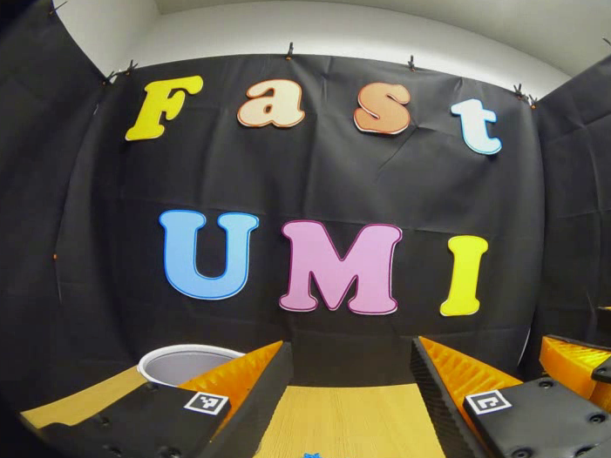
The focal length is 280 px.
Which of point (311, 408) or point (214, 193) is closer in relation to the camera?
point (311, 408)

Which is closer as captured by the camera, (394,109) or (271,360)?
(271,360)

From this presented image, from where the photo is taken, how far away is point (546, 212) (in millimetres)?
720

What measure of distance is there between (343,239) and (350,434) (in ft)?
1.75

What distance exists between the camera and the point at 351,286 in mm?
688

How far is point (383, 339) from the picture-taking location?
66.9 cm

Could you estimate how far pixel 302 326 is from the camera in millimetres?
680

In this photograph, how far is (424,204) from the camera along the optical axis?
71.9 cm

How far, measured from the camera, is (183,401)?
2.84 inches

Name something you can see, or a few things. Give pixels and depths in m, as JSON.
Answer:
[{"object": "desk", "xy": [349, 425], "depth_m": 0.455}]

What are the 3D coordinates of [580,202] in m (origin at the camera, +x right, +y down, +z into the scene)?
(0.914, -0.100, 0.590)

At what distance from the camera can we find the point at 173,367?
407 mm

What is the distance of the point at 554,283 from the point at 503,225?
12.40 inches

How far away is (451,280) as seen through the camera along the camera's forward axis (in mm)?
685

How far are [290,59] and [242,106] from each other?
27.3 centimetres

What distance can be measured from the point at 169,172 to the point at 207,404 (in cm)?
81.8

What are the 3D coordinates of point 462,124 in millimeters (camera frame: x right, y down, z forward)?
(514, -402, 766)
